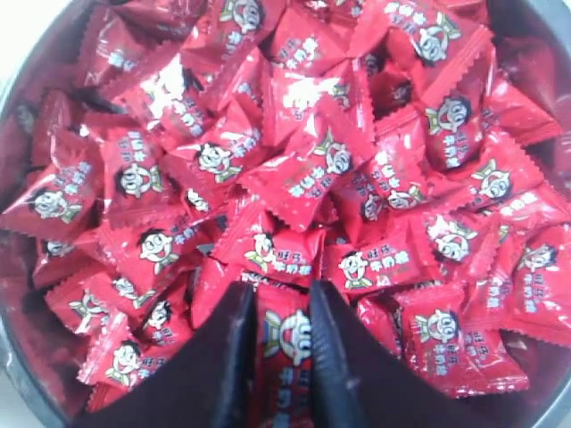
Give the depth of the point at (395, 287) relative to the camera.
approx. 18 cm
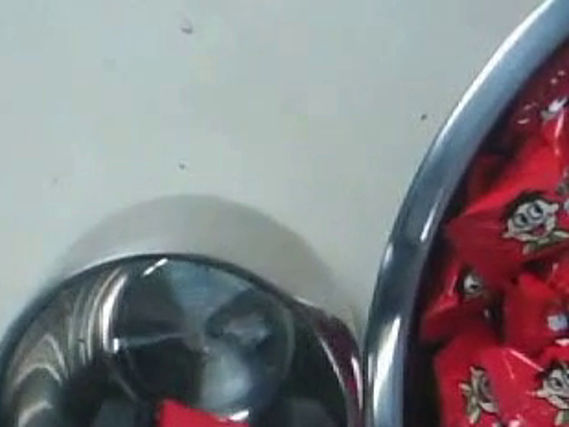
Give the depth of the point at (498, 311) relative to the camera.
approx. 22 cm
